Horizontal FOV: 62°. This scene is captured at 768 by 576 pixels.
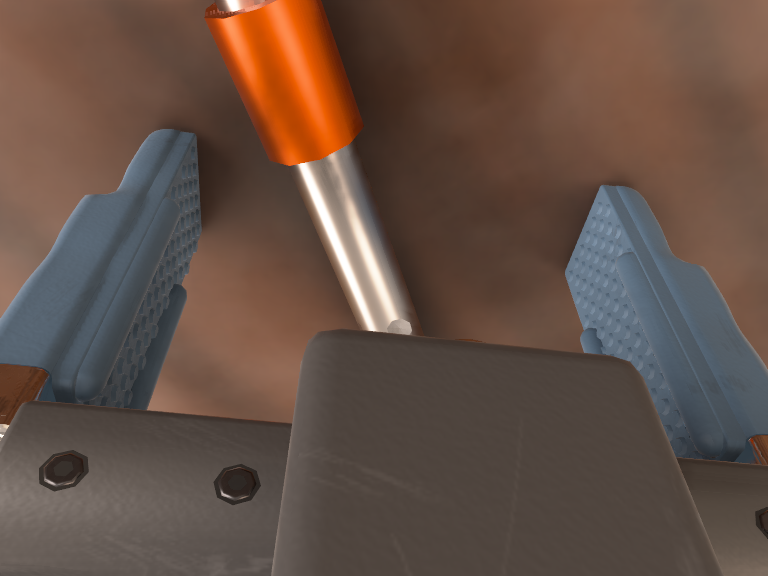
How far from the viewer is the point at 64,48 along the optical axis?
0.132 m

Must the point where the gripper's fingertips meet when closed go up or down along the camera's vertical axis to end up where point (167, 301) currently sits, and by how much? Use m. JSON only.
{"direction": "down", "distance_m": 0.022}

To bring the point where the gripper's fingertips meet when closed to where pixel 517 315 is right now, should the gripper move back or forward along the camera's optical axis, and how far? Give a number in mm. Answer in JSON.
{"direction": "forward", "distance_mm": 23}

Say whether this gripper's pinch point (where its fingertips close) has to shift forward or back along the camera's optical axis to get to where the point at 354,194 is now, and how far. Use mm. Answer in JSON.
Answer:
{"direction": "back", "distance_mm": 19}

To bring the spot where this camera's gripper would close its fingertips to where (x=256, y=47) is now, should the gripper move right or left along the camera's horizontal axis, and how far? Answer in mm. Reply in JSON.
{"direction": "left", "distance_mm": 26}

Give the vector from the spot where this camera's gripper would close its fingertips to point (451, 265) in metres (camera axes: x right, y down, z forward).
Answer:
(0.015, 0.014, 0.012)

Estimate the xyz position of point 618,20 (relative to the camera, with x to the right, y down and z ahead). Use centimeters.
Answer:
(4.7, -5.4, 12.8)

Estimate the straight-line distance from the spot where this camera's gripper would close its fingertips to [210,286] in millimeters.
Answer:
56

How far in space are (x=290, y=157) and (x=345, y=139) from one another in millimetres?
12

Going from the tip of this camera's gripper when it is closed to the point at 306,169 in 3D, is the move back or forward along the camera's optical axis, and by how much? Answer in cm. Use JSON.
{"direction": "back", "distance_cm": 2.4}

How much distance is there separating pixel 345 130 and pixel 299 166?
0.013 m

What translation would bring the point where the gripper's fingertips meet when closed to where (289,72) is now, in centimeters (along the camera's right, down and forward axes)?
(-2.0, -2.0, -4.1)

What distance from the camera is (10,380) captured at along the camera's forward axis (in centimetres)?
8.3

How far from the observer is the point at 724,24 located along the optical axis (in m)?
0.128

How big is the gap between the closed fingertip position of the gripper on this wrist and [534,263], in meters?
0.041

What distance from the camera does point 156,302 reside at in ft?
0.412

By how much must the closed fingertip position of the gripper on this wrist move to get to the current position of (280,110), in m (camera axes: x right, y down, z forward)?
(-0.023, -0.014, -0.036)

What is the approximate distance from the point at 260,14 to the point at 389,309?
0.247ft

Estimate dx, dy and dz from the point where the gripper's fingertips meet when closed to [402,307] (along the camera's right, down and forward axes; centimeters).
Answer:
(0.2, 2.5, 0.4)

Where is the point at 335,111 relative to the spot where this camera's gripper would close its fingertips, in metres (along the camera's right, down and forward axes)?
(-0.012, -0.015, -0.033)
